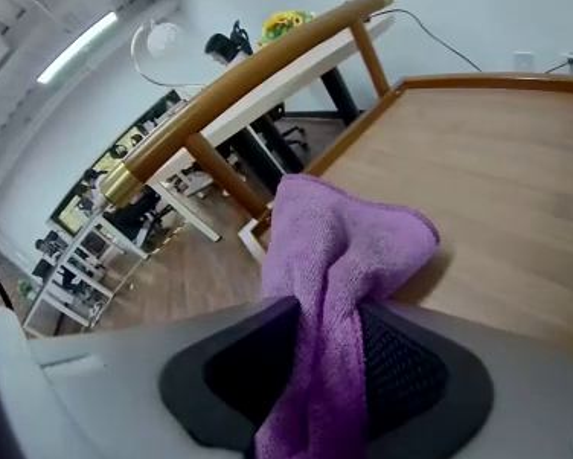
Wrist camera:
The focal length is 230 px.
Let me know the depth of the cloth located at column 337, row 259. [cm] 11.1
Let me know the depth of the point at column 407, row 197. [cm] 15.0
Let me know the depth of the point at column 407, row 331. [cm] 7.1
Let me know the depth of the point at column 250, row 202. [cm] 22.8
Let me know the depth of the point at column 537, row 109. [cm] 9.9
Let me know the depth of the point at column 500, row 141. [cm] 11.4
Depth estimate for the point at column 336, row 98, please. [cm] 73.5
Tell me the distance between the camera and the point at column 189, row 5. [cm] 219.1
